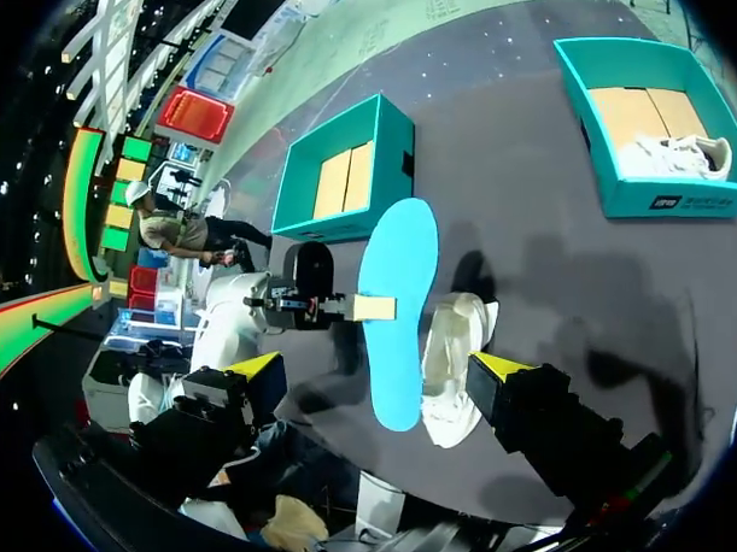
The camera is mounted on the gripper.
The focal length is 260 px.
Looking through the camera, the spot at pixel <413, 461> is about 0.452 m away.
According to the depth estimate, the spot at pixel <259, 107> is 4.063 m from the camera.
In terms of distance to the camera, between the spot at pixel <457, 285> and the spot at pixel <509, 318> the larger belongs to the spot at pixel <457, 285>.
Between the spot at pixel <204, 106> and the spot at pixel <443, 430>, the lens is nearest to the spot at pixel <443, 430>.
